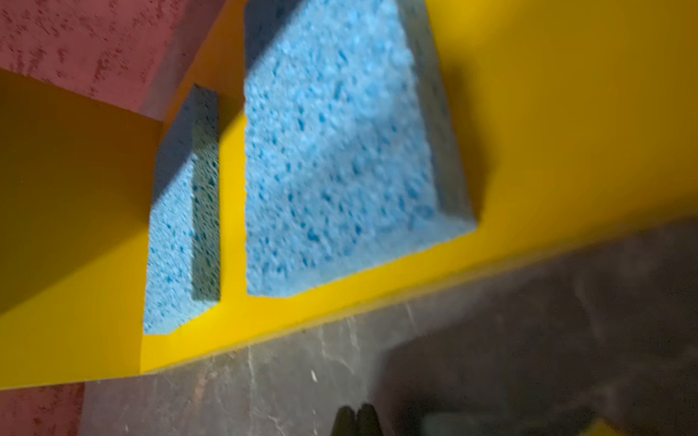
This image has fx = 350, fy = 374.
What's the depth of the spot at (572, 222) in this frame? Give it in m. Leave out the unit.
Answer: 0.063
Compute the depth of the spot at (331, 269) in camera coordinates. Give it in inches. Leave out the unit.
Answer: 3.5
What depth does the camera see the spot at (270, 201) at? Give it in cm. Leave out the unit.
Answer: 11.1
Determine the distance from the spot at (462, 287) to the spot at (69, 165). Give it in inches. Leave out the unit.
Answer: 11.4
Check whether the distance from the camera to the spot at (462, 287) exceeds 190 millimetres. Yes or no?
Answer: No
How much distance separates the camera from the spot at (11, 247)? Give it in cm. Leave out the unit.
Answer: 21.9
